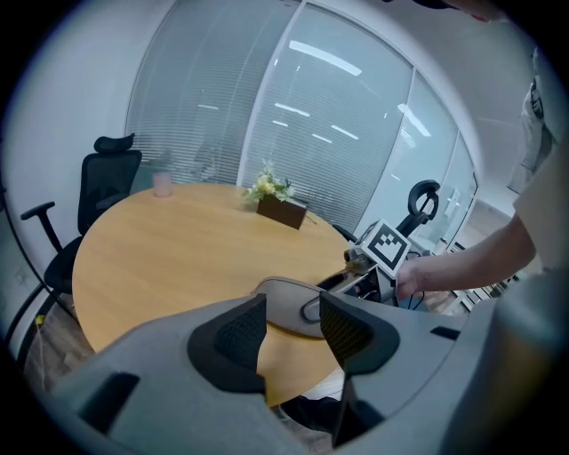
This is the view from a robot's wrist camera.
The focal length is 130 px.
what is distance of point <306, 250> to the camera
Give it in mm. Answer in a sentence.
Seen from the camera, point <306, 250> lies at a depth of 434 mm.
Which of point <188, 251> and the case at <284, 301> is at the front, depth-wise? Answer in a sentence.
Out of point <188, 251> and the case at <284, 301>, closest to the camera is the case at <284, 301>.
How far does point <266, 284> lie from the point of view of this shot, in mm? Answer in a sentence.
From the viewpoint of this photo, point <266, 284> is 206 mm away.
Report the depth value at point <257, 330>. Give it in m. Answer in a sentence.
Relative to the camera, point <257, 330> sits at a depth of 0.082 m.
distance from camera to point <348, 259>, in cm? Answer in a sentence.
Point <348, 259> has a depth from the camera of 22.9 cm.
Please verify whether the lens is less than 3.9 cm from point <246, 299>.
nope
